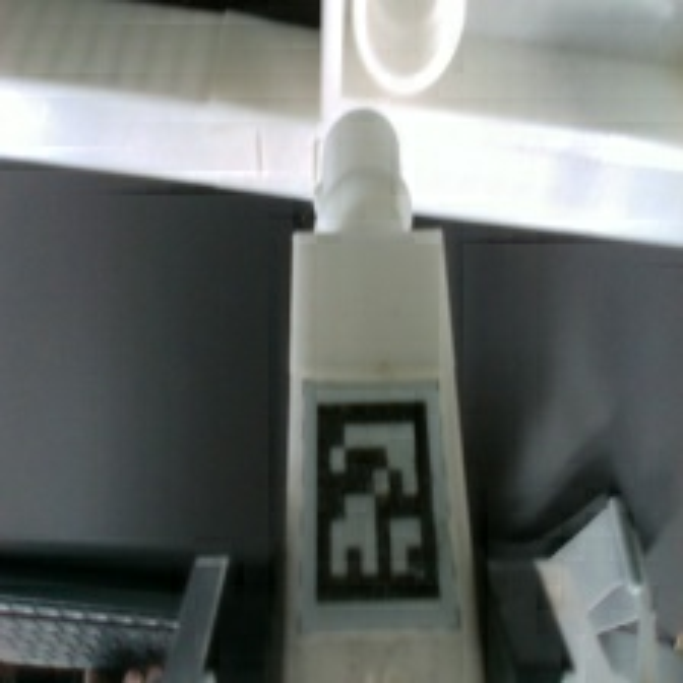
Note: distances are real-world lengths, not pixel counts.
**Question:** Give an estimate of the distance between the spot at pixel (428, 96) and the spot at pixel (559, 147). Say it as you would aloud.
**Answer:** Five centimetres.

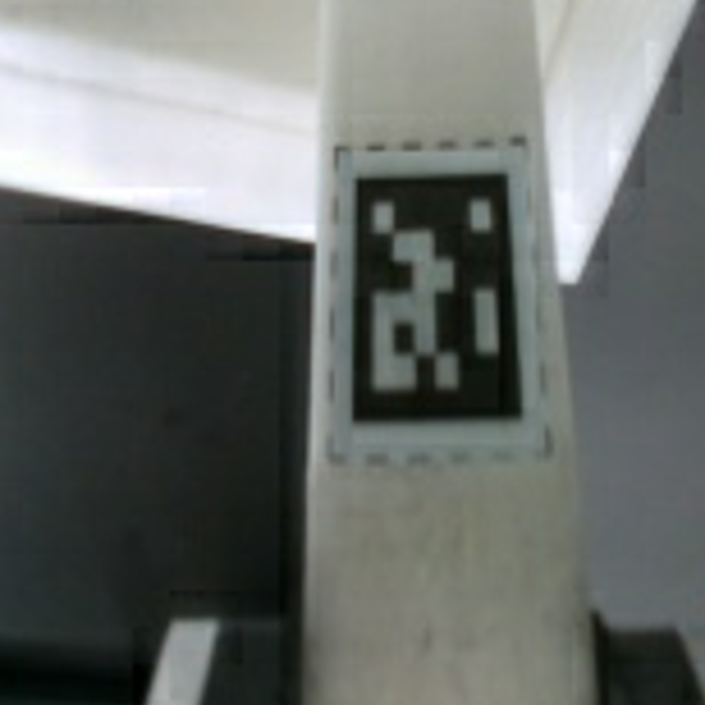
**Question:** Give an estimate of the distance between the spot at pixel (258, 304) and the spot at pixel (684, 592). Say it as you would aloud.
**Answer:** Twenty-four centimetres.

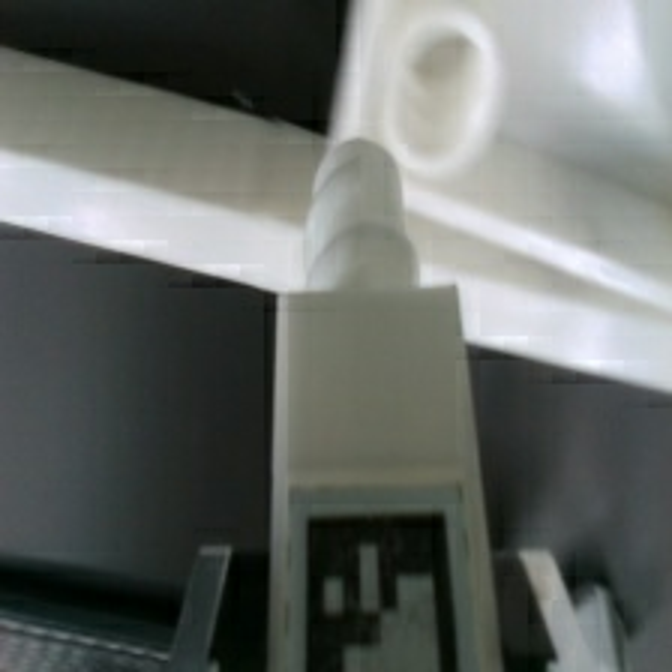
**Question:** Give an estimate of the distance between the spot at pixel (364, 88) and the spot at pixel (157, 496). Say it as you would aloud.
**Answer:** Twenty-five centimetres.

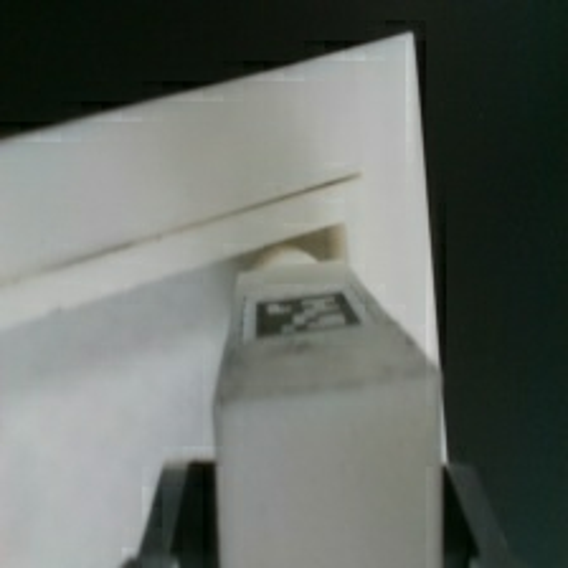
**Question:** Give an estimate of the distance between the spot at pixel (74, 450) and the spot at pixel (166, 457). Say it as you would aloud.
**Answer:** Three centimetres.

